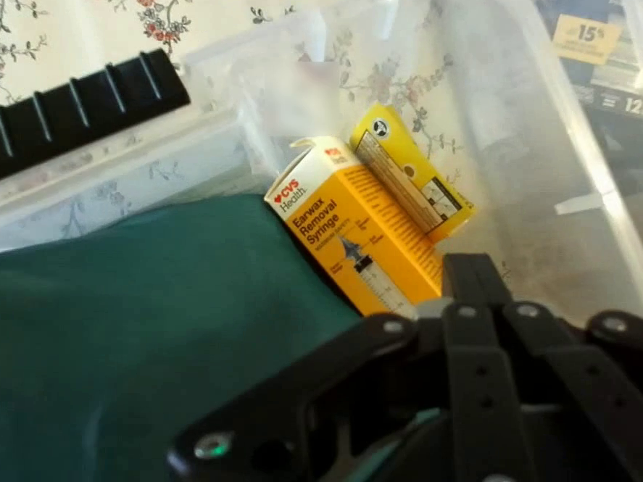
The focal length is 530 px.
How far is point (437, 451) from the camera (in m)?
0.087
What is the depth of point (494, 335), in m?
0.118
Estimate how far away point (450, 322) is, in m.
0.124
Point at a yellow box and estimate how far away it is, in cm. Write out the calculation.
Position in the image: (341, 212)
Edge pixels: (319, 262), (392, 198)
Size in pixels = sqrt((392 - 319)^2 + (262 - 198)^2) = 97 px
Physical size ≈ 5.5 cm
Distance from the camera = focal length * physical size / size in pixels = 530 * 5.5 / 97 = 30.1 cm
